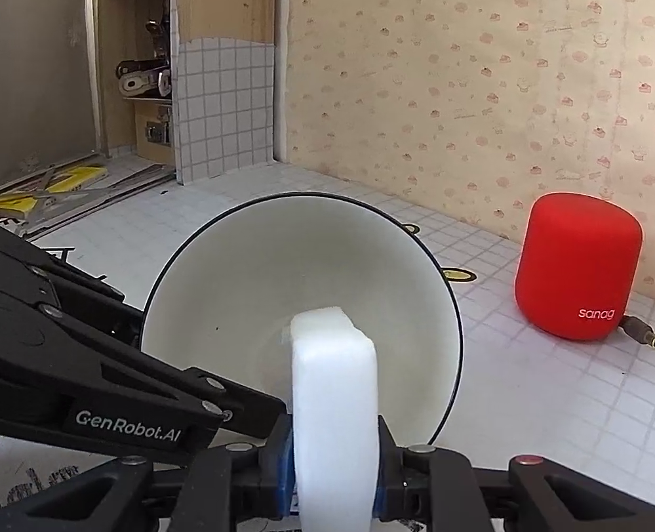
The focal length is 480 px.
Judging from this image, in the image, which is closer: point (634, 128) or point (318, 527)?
point (318, 527)

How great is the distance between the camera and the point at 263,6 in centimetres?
50.6

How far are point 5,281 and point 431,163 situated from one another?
404mm

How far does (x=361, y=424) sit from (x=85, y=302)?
0.137 m

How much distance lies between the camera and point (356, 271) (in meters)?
0.170

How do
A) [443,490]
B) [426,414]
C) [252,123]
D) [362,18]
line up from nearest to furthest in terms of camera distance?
[443,490], [426,414], [362,18], [252,123]

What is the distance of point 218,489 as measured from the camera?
74mm

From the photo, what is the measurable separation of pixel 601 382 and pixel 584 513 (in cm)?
21.5

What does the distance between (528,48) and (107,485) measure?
405 millimetres

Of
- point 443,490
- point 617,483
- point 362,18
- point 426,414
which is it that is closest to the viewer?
point 443,490

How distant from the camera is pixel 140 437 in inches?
4.51

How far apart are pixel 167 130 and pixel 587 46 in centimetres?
46.9

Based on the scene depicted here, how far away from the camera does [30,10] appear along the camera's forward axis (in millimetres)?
474

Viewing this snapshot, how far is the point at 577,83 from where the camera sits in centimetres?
33.3

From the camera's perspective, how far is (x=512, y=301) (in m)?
0.326

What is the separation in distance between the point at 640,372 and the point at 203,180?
46.0 cm

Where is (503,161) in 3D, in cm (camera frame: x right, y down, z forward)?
(15.4, -9.4, 40.6)

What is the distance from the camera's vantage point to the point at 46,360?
0.096 metres

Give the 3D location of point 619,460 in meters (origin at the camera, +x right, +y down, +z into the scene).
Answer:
(0.143, 0.091, 0.194)

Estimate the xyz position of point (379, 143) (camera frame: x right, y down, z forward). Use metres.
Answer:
(0.053, -0.127, 0.495)

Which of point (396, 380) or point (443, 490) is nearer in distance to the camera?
point (443, 490)

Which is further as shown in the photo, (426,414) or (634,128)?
(634,128)

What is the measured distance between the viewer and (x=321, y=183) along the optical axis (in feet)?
1.742
